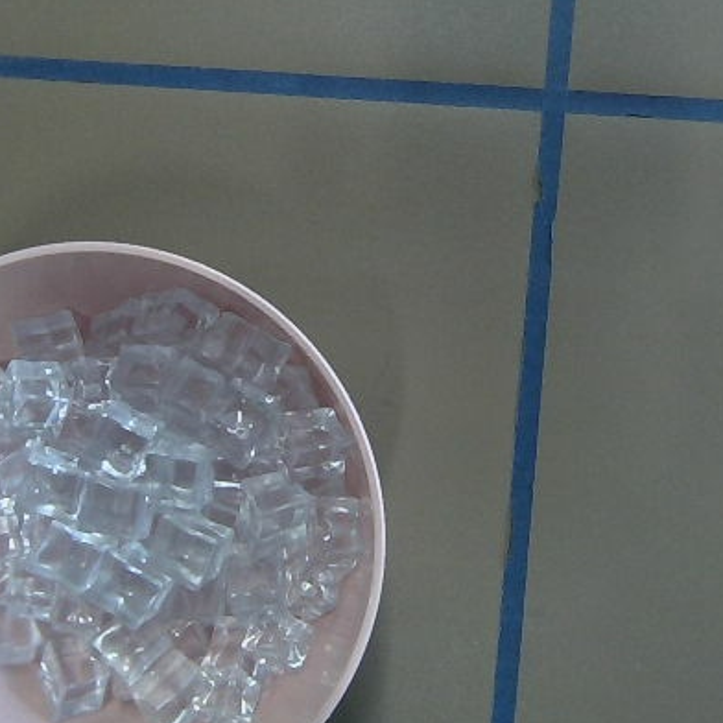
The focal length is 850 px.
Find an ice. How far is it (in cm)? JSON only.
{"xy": [72, 674], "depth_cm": 34.0}
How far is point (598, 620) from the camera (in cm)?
37.4
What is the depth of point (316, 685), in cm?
31.2
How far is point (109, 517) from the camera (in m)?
0.329
